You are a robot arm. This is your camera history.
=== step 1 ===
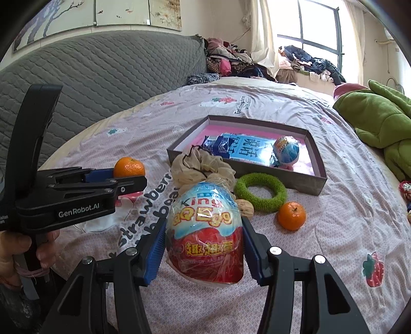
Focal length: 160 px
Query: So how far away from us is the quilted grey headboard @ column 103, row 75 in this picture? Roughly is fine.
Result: about 56 centimeters
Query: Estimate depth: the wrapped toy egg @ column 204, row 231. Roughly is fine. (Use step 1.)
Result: about 8 centimeters
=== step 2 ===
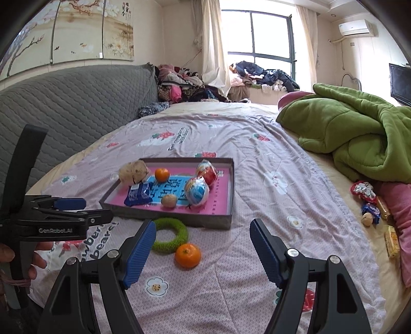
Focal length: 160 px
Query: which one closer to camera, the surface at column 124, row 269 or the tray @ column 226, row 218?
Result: the surface at column 124, row 269
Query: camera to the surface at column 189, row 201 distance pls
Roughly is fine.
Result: about 31 centimeters
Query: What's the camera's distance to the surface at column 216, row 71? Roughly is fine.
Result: about 207 centimeters
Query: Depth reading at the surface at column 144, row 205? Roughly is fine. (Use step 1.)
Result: about 23 centimeters
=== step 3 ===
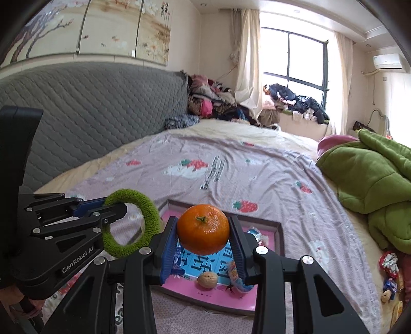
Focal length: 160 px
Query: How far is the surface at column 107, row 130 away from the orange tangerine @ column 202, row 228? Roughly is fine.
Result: about 92 centimeters
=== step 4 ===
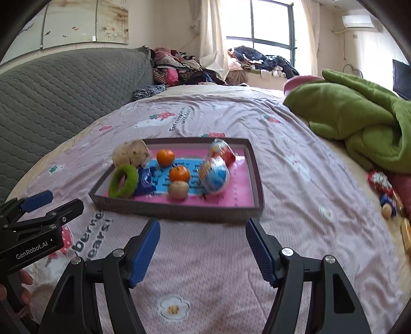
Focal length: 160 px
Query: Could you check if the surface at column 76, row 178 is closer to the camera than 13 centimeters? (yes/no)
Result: no
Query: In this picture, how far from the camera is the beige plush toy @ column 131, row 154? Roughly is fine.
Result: about 28 centimeters
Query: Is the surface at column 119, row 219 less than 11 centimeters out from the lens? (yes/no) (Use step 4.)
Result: no
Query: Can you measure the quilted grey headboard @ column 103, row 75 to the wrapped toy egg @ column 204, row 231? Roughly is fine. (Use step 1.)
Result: about 92 centimeters
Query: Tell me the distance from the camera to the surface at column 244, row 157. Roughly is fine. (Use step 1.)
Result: about 31 centimeters
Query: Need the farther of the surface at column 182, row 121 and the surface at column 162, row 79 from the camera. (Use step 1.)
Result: the surface at column 162, row 79
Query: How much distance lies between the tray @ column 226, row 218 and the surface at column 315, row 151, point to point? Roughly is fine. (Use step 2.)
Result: about 52 centimeters
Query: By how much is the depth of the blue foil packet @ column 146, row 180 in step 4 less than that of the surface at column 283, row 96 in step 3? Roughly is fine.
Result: 208 centimeters
